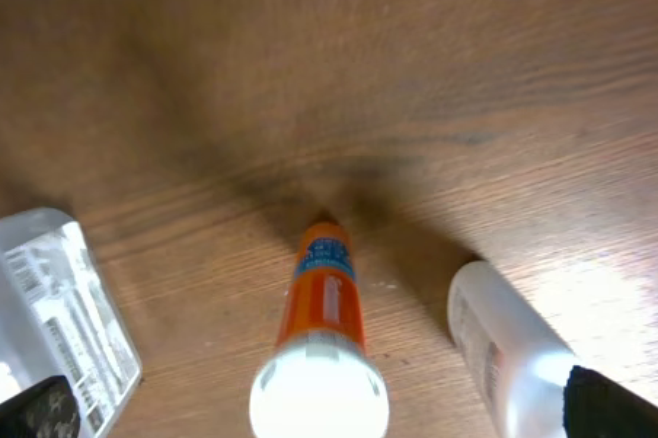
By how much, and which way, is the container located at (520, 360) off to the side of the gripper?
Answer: right: 7.4 cm
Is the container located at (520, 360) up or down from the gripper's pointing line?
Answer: down
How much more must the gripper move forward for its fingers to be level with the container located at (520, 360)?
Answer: 5.5 cm
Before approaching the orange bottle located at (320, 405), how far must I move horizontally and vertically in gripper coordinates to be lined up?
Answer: right: 0.5 cm / down: 2.6 cm
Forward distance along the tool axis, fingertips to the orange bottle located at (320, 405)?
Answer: 2.6 cm
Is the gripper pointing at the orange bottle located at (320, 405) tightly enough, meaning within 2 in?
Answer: yes
